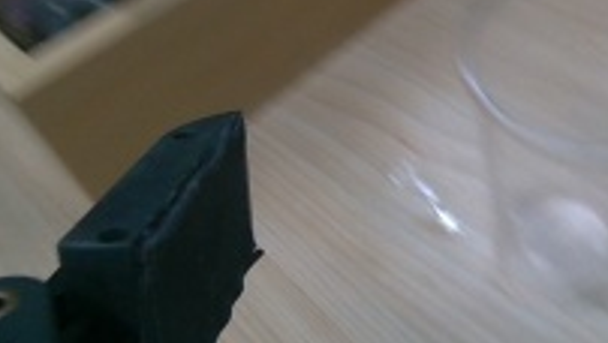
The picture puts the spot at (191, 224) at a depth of 7.8 centimeters.
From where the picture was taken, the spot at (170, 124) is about 26.2 centimeters away.
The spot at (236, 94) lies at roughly 27.7 centimeters from the camera.
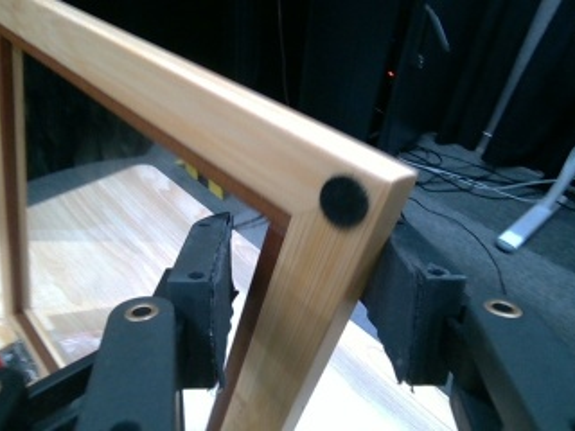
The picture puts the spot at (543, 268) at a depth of 143.1 centimeters.
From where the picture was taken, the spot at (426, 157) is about 193.4 centimeters away.
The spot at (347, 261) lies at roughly 7.7 centimeters from the camera.
